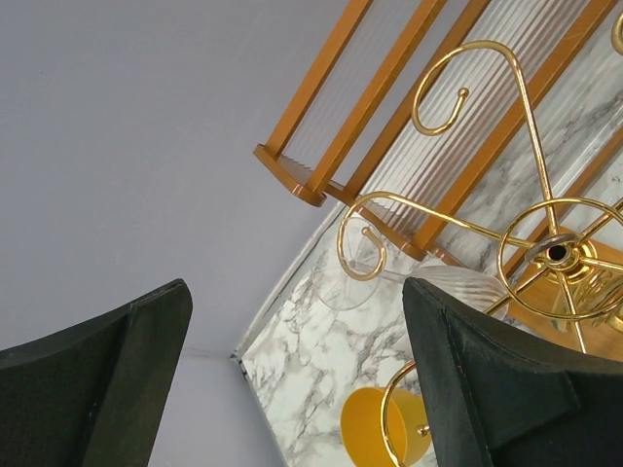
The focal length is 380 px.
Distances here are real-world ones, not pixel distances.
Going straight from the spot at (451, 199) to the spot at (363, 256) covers 184 millimeters.
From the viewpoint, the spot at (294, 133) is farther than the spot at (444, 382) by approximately 281 millimeters.
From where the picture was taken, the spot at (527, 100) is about 191 millimeters away.
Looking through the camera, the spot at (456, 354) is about 97 millimeters away.
